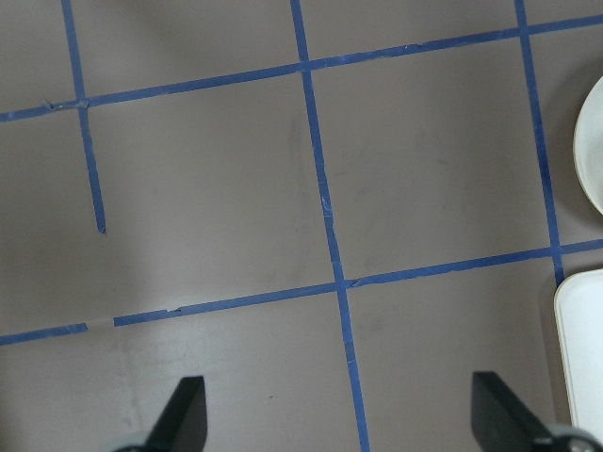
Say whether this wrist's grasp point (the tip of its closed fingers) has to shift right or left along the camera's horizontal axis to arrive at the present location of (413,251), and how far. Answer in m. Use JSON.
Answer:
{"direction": "right", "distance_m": 0.107}

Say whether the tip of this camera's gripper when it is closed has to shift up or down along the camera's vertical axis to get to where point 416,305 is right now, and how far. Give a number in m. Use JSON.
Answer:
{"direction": "down", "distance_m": 0.029}

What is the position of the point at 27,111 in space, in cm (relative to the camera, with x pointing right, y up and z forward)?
(-29.6, 12.3, 46.9)

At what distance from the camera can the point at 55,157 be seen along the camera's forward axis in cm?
47.1

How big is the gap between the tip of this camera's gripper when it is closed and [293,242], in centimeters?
31.7

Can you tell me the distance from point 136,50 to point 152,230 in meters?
0.193

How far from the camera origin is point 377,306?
0.477m

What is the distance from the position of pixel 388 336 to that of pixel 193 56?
0.367 meters

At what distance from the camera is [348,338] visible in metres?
0.478

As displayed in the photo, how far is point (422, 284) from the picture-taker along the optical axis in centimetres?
47.6

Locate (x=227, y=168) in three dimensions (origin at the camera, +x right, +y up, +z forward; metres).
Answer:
(-0.082, 0.062, 0.471)

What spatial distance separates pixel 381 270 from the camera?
1.559 feet

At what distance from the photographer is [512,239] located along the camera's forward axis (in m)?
0.473

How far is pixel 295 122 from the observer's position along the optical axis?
0.469 metres

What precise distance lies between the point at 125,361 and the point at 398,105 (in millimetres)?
405

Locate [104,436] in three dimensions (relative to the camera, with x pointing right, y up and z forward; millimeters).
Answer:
(-221, -234, 484)

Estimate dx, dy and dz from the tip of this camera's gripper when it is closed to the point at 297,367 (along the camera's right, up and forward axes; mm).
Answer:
(-19, -98, 320)

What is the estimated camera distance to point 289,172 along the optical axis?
471mm

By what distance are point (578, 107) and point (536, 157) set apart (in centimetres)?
7.0

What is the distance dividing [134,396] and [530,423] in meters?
0.464

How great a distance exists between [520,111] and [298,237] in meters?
0.273

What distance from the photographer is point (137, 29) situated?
465mm
